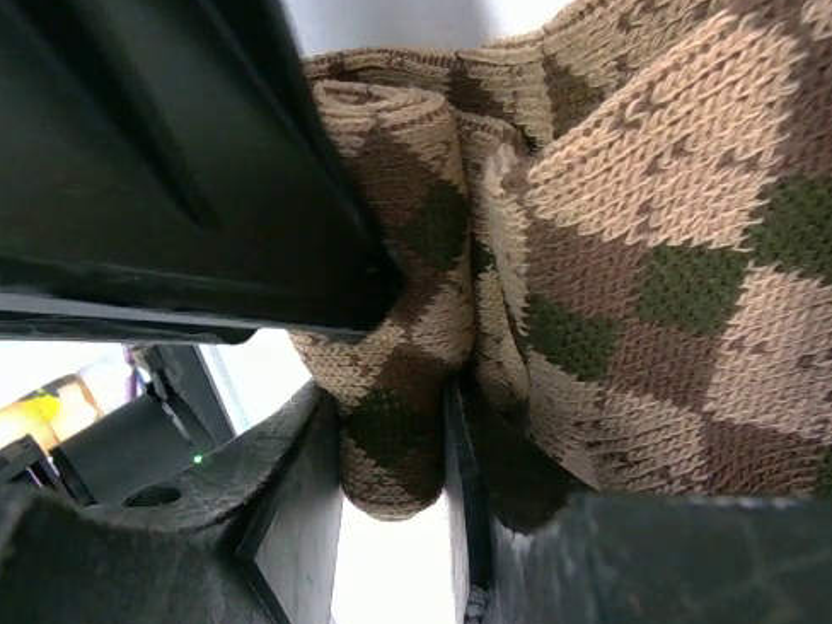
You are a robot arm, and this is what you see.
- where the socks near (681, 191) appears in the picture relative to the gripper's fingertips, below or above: Above
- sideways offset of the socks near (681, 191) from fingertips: Right: 3 cm
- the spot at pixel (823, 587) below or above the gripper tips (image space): Below
